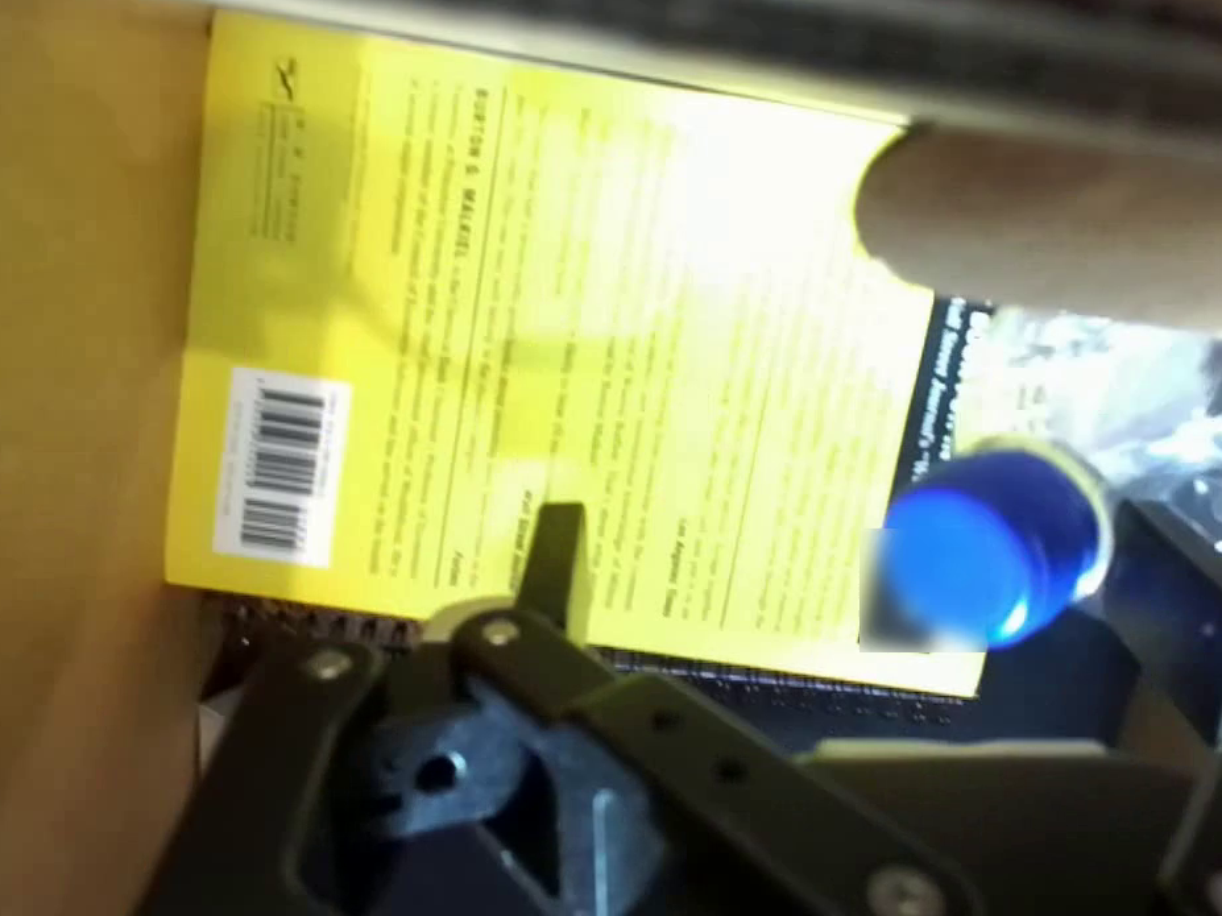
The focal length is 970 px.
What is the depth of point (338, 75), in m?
0.21
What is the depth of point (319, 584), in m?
0.24
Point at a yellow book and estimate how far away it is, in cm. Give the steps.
Pixel: (560, 336)
Edges: (191, 296), (908, 401)
Span in pixels = sqrt((908 - 191)^2 + (401 - 296)^2) = 725 px
True span ≈ 17.5 cm
Distance = focal length * true span / span in pixels = 970 * 17.5 / 725 = 23.4 cm
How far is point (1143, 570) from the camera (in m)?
0.15
